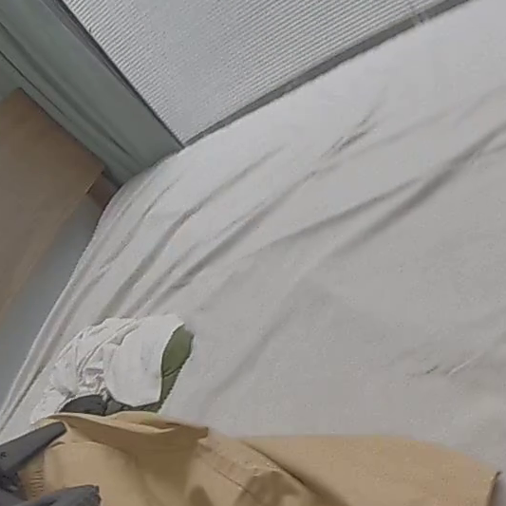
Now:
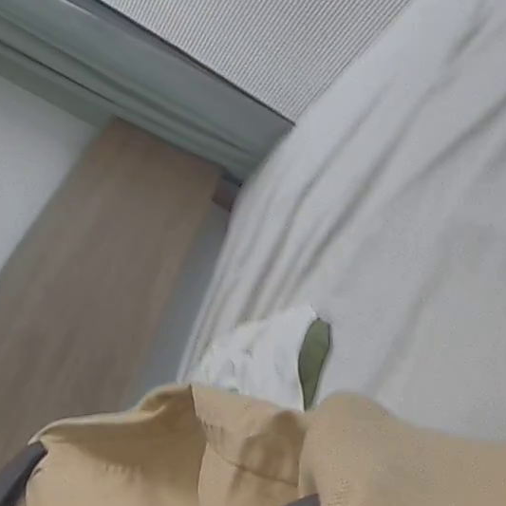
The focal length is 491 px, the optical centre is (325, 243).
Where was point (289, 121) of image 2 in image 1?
[176, 140]
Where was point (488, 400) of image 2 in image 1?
[307, 407]
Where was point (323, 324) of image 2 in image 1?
[187, 333]
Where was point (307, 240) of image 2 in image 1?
[180, 260]
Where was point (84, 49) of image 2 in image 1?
[13, 18]
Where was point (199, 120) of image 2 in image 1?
[98, 116]
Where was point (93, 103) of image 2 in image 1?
[3, 68]
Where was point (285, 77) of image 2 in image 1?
[186, 101]
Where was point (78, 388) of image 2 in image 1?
out of view
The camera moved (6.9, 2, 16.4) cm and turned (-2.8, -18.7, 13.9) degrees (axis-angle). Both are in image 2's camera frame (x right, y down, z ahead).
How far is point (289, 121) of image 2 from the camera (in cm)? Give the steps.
Match in image 1: (176, 140)
Lens distortion: too large to triangulate
Estimated depth ≈ 145.3 cm
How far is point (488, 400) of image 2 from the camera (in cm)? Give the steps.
Match in image 1: (307, 407)
Lens distortion: too large to triangulate
Estimated depth ≈ 33.1 cm
